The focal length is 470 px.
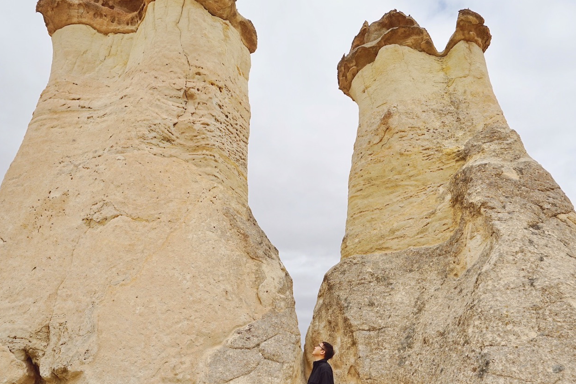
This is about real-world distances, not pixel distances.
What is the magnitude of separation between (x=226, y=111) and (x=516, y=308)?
6.10m

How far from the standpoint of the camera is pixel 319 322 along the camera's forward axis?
8663mm

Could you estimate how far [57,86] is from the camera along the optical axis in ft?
30.7

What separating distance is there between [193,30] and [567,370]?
838cm

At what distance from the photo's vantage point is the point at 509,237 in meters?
6.37

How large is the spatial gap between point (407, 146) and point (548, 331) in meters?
5.37

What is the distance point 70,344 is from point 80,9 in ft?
24.3

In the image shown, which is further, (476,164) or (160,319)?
(476,164)

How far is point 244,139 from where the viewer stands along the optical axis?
31.4 ft

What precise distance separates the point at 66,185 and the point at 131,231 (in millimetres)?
1681

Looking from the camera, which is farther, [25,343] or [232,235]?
[232,235]

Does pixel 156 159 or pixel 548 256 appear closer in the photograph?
pixel 548 256

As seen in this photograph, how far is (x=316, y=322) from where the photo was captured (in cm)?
874

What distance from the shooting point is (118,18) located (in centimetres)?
1046

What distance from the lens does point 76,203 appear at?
753 centimetres

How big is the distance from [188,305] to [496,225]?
14.8 feet

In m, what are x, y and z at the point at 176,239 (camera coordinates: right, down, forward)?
(-1.68, 0.72, 7.12)

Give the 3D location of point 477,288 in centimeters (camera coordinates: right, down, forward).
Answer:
(248, 126, 603)

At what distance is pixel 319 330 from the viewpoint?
8.56 m

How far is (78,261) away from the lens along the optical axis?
6.87 m

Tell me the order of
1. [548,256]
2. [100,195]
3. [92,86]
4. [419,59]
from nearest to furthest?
[548,256], [100,195], [92,86], [419,59]

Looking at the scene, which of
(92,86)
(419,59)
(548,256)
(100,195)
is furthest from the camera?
(419,59)

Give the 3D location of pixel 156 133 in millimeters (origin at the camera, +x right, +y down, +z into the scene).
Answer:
(-2239, -997, 8176)
